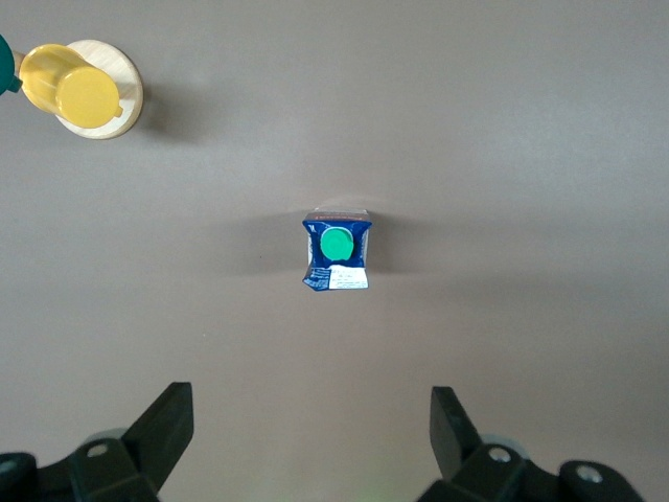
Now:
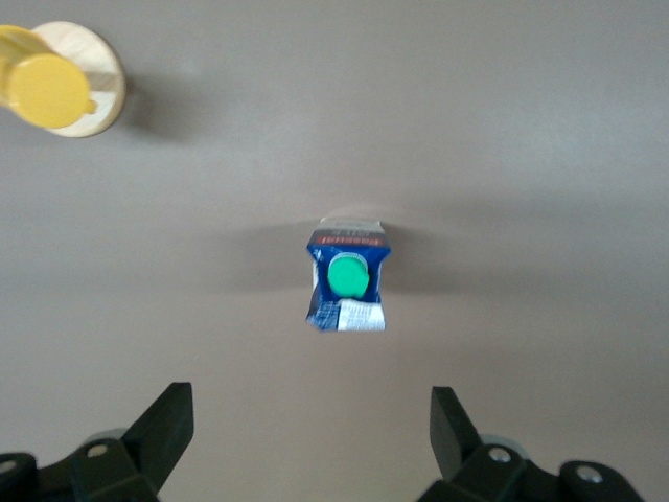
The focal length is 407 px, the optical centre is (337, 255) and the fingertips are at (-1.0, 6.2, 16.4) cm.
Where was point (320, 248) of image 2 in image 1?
[313, 223]
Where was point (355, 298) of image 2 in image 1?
[343, 263]
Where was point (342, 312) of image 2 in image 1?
[332, 275]
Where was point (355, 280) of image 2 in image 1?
[343, 247]
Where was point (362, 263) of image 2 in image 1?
[348, 233]
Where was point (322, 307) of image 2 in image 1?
[315, 272]
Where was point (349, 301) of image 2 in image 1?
[338, 267]
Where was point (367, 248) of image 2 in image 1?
[352, 222]
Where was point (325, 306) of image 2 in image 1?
[318, 271]
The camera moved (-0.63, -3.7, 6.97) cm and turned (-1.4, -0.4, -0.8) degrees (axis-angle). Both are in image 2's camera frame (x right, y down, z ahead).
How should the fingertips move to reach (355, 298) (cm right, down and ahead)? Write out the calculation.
Match in image 1: (343, 263)
Lens distortion: small
With the camera's turn undone = (343, 263) rotated by (1.4, 0.4, 0.8) degrees = (346, 253)
Parallax in y = 253 - 298 = -45 px
Pixels from centre = 253 - 255 = -2 px
Depth = (focal length · move down - pixels from centre · move ahead) / parallax = (407 · (-3.7) - (-2) · 6.97) / (-45) = (-1505.9 - (-13.94)) / (-45) = -1491.96 / (-45) = 33.2 cm
Right of the camera = (x - centre x) · depth / focal length = (355 - 337) · 33.2 / 407 = 1.5 cm
Down from the camera = (y - centre y) · depth / focal length = (298 - 255) · 33.2 / 407 = 3.5 cm
Offset = (right, down, depth) - fingertips = (1.5, 3.5, 33.2) - (-1.0, 6.2, 16.4) = (2.5, -2.7, 16.8) cm
Between the fingers? no
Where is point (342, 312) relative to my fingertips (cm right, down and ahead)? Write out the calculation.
Match in image 1: (332, 275)
Lens distortion: small
With the camera's turn undone = (332, 275) rotated by (1.4, 0.4, 0.8) degrees = (335, 265)
Parallax in y = 265 - 312 = -47 px
Pixels from centre = 265 - 255 = 10 px
Depth = (focal length · move down - pixels from centre · move ahead) / parallax = (407 · (-3.7) - 10 · 6.97) / (-47) = (-1505.9 - 69.7) / (-47) = -1575.6 / (-47) = 33.5 cm
Right of the camera = (x - centre x) · depth / focal length = (342 - 337) · 33.5 / 407 = 0.4 cm
Down from the camera = (y - centre y) · depth / focal length = (312 - 255) · 33.5 / 407 = 4.7 cm
Offset = (right, down, depth) - fingertips = (0.4, 4.7, 33.5) - (-1.0, 6.2, 16.4) = (1.4, -1.5, 17.1) cm
Between the fingers? no
